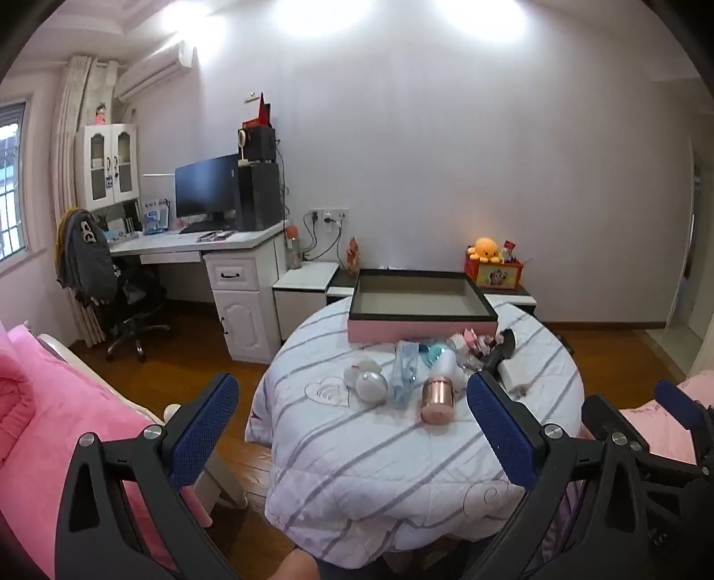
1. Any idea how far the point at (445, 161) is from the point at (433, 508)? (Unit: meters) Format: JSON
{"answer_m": 1.63}
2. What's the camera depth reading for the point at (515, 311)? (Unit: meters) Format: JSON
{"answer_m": 0.58}
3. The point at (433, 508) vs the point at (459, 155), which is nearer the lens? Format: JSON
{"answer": "point at (433, 508)"}
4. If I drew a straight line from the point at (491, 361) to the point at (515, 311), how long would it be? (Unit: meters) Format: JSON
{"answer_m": 0.27}
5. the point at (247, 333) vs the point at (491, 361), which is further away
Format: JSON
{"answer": "point at (247, 333)"}
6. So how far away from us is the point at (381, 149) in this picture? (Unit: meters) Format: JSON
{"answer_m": 1.44}
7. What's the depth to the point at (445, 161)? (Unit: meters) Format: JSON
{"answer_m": 1.41}
